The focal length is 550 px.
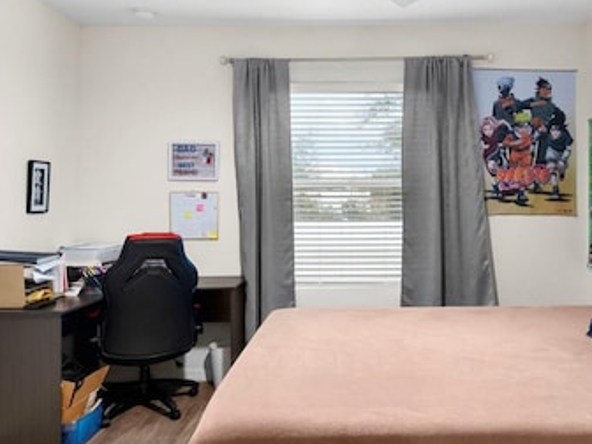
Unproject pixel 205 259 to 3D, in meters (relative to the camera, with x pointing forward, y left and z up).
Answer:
(4.00, 0.62, -0.26)

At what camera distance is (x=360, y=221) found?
12.8ft

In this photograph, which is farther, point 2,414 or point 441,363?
point 2,414

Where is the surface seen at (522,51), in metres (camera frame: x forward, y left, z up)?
(3.64, -1.59, 1.19)

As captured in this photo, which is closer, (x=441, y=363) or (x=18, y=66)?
(x=441, y=363)

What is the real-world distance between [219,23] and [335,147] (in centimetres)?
117

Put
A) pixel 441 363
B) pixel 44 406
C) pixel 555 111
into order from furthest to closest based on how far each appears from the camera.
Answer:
1. pixel 555 111
2. pixel 44 406
3. pixel 441 363

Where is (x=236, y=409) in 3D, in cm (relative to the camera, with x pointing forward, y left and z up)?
(153, 15, -50)

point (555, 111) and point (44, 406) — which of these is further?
point (555, 111)

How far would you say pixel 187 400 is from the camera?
146 inches

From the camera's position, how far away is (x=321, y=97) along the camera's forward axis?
12.7 ft

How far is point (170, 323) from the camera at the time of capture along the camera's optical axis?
3.28m

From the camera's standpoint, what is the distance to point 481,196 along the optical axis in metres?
3.65

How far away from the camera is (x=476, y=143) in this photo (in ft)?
11.9

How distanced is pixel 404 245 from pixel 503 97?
48.9 inches

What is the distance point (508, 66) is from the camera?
12.0ft

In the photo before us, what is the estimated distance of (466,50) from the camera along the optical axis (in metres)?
3.69

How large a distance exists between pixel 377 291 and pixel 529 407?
2.45m

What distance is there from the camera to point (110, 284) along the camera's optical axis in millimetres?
3207

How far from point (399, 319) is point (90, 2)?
267cm

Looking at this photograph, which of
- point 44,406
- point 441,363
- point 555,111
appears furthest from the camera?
point 555,111

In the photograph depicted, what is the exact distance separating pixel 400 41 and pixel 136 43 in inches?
73.3

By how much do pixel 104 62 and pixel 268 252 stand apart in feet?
5.82
